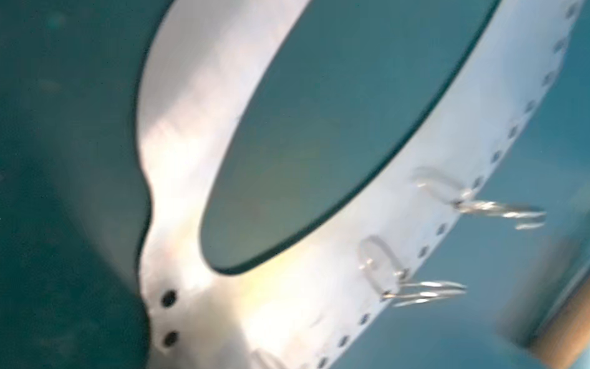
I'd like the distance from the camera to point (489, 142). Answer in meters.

0.155 m

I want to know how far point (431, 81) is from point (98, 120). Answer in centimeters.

8.7 cm

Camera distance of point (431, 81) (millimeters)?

117 mm

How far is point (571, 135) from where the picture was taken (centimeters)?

21.0 cm

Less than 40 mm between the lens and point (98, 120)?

Nope

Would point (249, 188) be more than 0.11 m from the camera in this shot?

Nope

